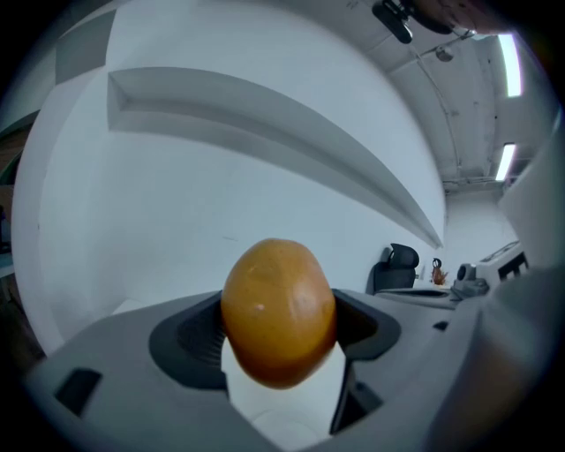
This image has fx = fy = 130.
**Question:** The spot at pixel (x=352, y=157) vs the orange food located at (x=277, y=312): is the first one nearer the camera? Answer yes or no.
**Answer:** No

**Question:** How far away from the viewer does the spot at pixel (x=268, y=141) sit? Reply in plain English.
**Answer:** 43.9 cm from the camera.

**Question:** Give me the direct distance from the orange food located at (x=277, y=312) to the spot at pixel (x=268, y=141). Reply in plain English.
**Answer:** ~52.3 cm

**Question:** Tell me if the spot at pixel (x=283, y=160) is beyond 100 cm from the camera. Answer yes or no.
**Answer:** No

